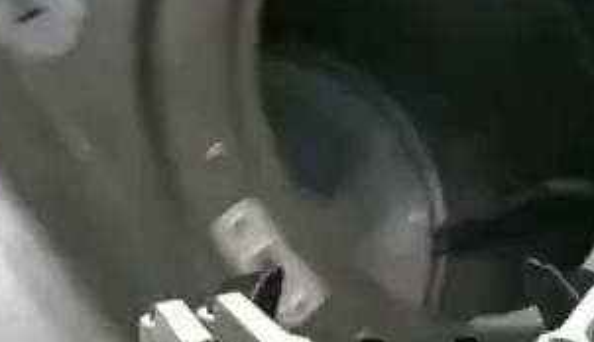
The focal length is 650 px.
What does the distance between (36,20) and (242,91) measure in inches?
5.21

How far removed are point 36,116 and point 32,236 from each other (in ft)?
0.243

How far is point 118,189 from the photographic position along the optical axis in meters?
0.409

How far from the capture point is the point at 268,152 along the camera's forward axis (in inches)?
17.64

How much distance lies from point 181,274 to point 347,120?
726 mm

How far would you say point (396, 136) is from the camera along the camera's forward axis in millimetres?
1077

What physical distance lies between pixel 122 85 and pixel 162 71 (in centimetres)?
2.8

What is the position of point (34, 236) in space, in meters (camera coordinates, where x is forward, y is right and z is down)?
(0.417, -0.156, 0.039)

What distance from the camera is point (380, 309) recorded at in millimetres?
442

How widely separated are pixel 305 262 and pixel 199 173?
0.090 meters

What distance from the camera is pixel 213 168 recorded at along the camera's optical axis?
1.418 ft

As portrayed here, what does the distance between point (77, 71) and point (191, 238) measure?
0.123m

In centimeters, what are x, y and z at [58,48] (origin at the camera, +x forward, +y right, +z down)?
(40.7, -14.2, -7.5)

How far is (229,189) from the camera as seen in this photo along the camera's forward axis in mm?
432

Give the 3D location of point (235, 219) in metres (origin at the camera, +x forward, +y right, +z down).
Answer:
(0.428, -0.038, 0.030)

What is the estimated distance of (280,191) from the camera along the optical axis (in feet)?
1.450

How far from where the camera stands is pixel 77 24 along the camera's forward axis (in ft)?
1.351

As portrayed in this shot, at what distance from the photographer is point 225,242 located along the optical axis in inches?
16.63
